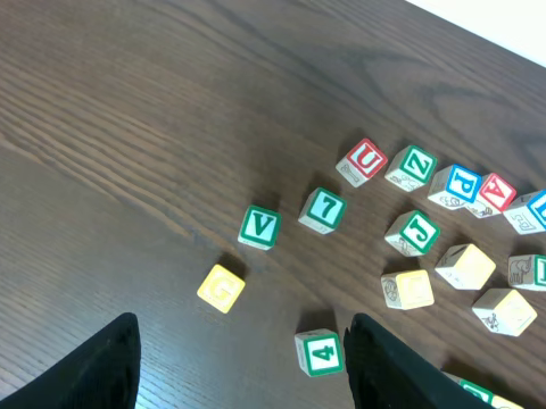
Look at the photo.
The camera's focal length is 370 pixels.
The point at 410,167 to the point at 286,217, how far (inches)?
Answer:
4.9 inches
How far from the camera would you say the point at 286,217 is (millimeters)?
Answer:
355 millimeters
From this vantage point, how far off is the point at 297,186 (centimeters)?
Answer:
36.3 centimeters
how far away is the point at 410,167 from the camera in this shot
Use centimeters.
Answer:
35.4 centimeters
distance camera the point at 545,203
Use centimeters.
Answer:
36.8 centimeters
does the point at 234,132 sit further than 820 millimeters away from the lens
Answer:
No
